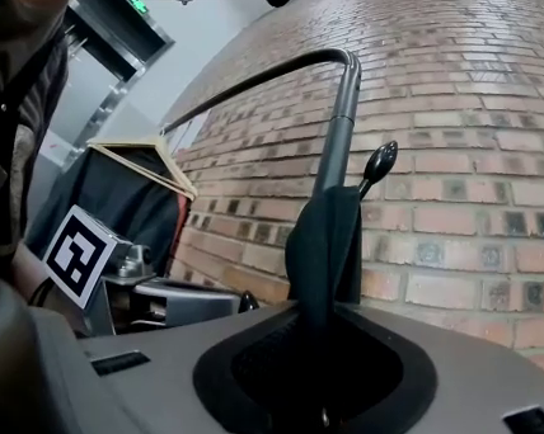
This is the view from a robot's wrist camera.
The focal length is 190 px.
Q1. I need to know: is the small knobbed peg seen at (376, 160) nearer the camera than the point at (305, 27) is? Answer yes or no.
A1. Yes.

Q2. I need to know: is the point at (291, 169) nearer the camera than the point at (495, 199) is? Answer yes or no.
A2. No.

Q3. I need to know: is the point at (376, 117) nearer the camera than the point at (296, 117) is? Answer yes or no.
A3. Yes.

